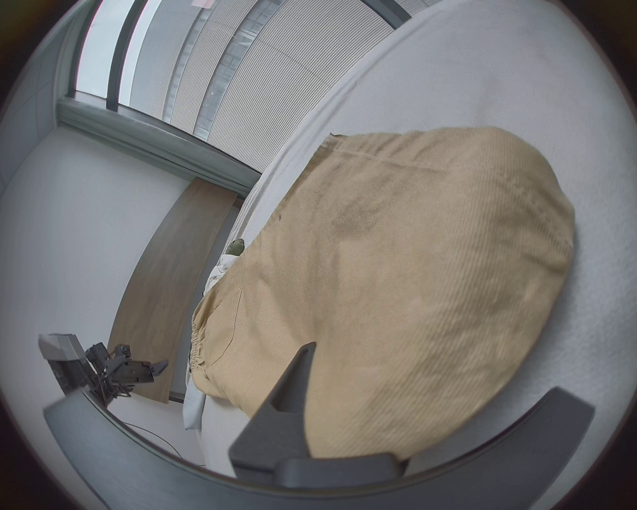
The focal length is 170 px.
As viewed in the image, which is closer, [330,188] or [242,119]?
[330,188]

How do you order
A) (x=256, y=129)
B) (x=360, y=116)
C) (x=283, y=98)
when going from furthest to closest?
(x=256, y=129) > (x=283, y=98) > (x=360, y=116)

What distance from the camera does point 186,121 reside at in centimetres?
88.3

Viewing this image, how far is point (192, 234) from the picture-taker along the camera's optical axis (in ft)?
3.23

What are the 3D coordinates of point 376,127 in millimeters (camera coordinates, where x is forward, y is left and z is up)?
(137, -56, 122)

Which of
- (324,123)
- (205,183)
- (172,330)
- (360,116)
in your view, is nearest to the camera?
(360,116)

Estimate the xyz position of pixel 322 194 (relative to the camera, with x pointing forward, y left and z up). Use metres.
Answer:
(0.193, -0.005, 0.072)

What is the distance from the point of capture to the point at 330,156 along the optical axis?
8.15 inches

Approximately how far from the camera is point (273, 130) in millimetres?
987

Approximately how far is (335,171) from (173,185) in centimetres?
153.6

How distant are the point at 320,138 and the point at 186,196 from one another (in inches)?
49.98

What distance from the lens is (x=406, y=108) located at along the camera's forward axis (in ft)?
0.35

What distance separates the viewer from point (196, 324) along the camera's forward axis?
0.36 meters

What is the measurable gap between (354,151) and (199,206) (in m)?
1.31

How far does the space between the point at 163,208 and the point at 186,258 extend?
0.48 meters

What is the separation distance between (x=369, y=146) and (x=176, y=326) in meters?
1.11

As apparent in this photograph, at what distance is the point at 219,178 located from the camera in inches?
45.49

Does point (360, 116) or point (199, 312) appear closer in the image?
point (360, 116)

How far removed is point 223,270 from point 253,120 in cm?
107.6

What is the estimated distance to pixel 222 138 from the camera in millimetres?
1022

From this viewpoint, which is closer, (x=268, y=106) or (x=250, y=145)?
(x=268, y=106)

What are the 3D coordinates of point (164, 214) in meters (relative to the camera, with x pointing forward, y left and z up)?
(0.957, 1.095, 0.296)

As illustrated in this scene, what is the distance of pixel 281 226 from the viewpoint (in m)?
0.25
